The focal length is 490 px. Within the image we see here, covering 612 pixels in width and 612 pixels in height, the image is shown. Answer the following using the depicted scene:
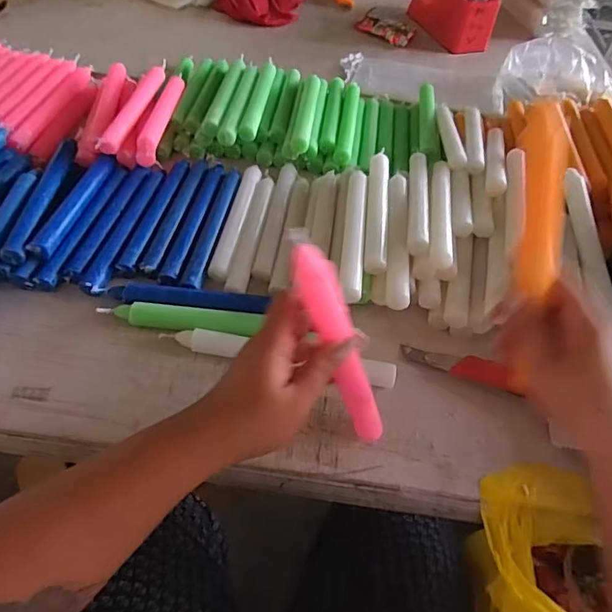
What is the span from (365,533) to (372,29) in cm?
89.7

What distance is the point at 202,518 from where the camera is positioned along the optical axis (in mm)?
605

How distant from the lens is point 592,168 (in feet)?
1.92

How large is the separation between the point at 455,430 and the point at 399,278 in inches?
5.76

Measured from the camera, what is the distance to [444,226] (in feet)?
1.68

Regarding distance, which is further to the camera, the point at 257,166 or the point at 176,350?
the point at 257,166

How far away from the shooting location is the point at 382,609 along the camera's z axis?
48.6 cm

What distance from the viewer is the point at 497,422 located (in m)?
0.44

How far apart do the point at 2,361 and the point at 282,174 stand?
37.7cm

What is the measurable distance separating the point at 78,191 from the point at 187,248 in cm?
15.2

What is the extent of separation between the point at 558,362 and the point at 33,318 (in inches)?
17.78

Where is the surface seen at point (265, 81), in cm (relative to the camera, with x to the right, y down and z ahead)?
(-6.1, -33.5, 70.9)

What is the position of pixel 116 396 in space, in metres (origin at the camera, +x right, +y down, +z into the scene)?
(-0.165, 0.078, 0.428)

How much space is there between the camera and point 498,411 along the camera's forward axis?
448mm

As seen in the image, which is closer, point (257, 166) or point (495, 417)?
point (495, 417)

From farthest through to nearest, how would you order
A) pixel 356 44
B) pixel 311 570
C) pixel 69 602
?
pixel 356 44
pixel 311 570
pixel 69 602

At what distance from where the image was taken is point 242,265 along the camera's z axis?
0.52 metres

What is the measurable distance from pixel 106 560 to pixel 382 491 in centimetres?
21.3

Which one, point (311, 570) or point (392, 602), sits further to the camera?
point (311, 570)

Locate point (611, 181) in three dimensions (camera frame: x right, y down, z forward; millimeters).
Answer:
(357, -146, 568)

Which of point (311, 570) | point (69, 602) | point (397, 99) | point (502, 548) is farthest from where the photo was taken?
point (397, 99)

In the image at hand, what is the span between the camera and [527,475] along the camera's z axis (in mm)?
412

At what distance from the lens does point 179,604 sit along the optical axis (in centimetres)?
48.3
